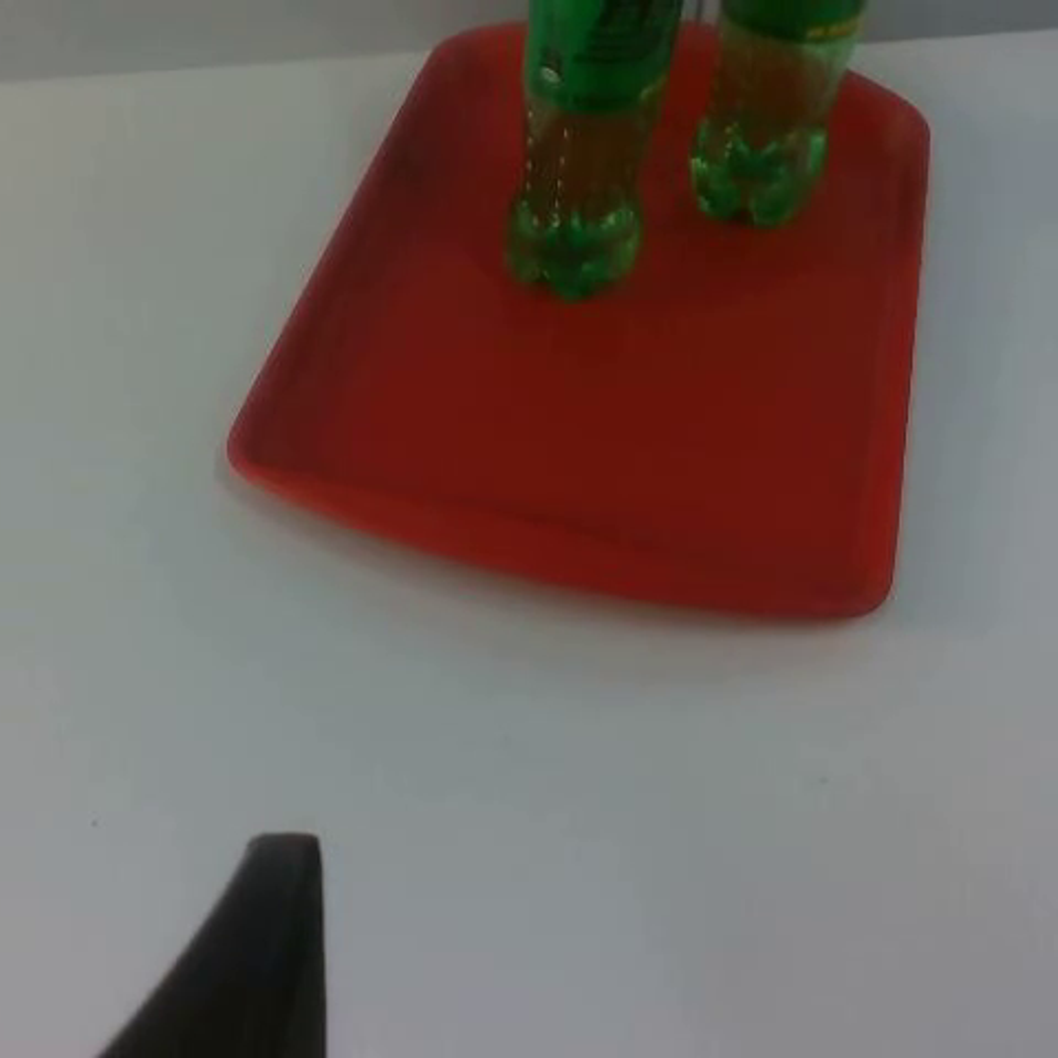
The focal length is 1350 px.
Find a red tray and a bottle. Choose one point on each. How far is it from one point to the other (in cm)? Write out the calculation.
Red tray: pixel (684, 435), depth ~ 55.2 cm
Bottle: pixel (596, 54), depth ~ 51.1 cm
Offset in the image plane ~ 14.6 cm
Depth offset = 55.2 - 51.1 = 4.1 cm
Total distance = sqrt(offset in the image plane**2 + depth offset**2) = sqrt(14.6**2 + 4.1**2) = 15.2 cm
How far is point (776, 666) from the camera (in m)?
0.484
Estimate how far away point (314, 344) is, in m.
0.576
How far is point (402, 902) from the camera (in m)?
0.425
